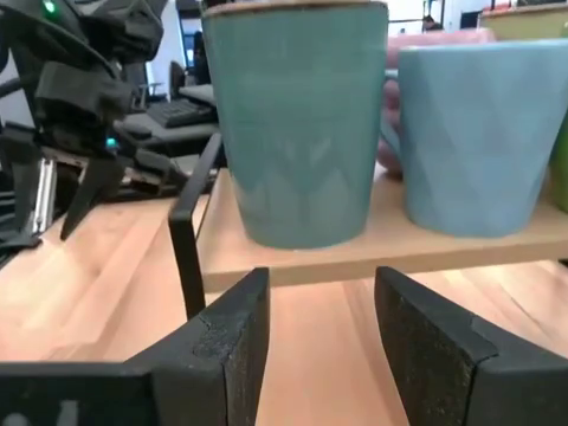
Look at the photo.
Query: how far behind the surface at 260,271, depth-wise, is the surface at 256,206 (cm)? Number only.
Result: 11
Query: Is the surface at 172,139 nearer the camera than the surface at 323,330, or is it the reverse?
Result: surface at 323,330
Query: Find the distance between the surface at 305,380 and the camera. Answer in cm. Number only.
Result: 31
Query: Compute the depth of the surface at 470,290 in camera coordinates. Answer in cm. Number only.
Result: 40
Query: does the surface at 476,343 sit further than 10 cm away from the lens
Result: No.
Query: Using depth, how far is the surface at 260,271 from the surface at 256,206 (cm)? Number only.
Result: 11
